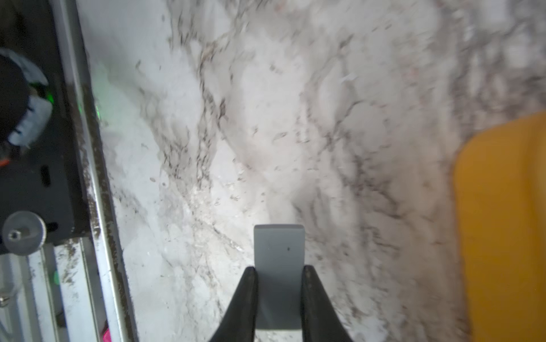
- Distance of the eraser at [279, 242] relative to the surface at [372, 51], in centimeters?
- 16.6 centimetres
- depth of the surface at [372, 51]
(in centimeters)
- It's roughly 16.2 centimetres from the lens.
- Range to the surface at [452, 235], in centimeters?
- Looks like 15.8 centimetres.
